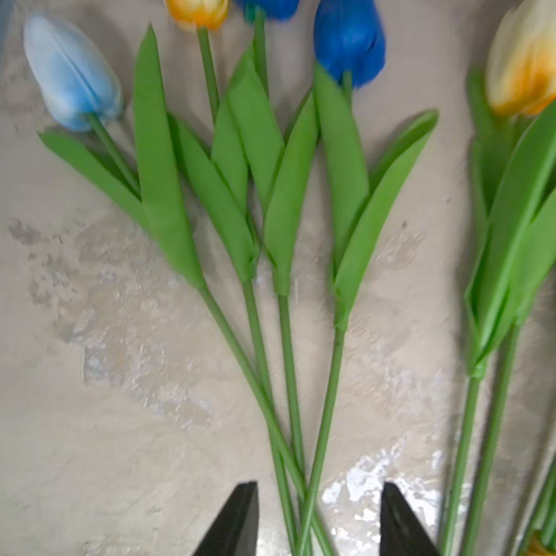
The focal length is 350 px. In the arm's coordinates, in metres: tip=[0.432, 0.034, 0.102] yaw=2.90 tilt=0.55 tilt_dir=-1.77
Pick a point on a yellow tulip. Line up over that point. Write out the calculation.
Yellow tulip: at (531, 55)
Going straight down, the gripper lands at: (316, 427)
Offset right in the image ≈ 0.088 m
Offset up in the image ≈ 0.146 m
Image right, in the arm's axes = (cos(yaw), sin(yaw)) = (cos(2.90), sin(2.90)) = (-0.971, 0.239)
Image up, in the arm's axes = (-sin(yaw), cos(yaw)) = (-0.239, -0.971)
Move = offset right * image right + offset up * image up = 0.088 * (-0.971, 0.239) + 0.146 * (-0.239, -0.971) = (-0.120, -0.121) m
Target = tip + move = (0.432, 0.034) + (-0.120, -0.121) = (0.312, -0.087) m
Length of the move = sqrt((-0.120)^2 + (-0.121)^2) = 0.170 m
Lined up to begin with (within 0.02 m)? 0.170 >= 0.02, so no
